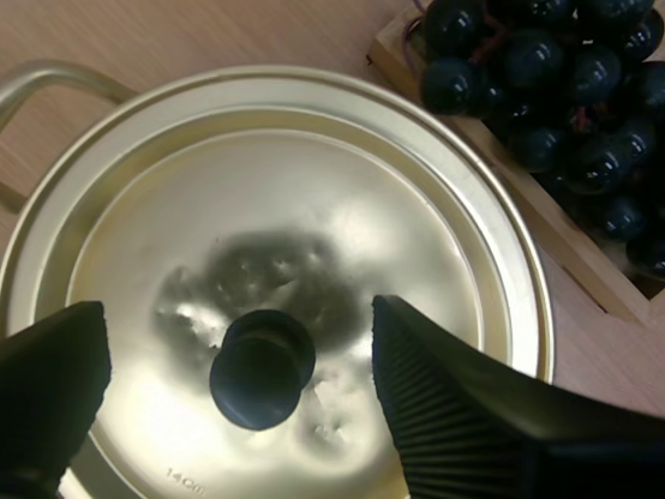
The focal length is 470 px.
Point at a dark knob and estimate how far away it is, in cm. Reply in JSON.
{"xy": [263, 367], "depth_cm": 11.6}
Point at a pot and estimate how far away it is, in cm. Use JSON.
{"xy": [298, 192], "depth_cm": 14.5}
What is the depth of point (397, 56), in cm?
18.8
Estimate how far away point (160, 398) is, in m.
0.147
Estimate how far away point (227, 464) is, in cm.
14.5
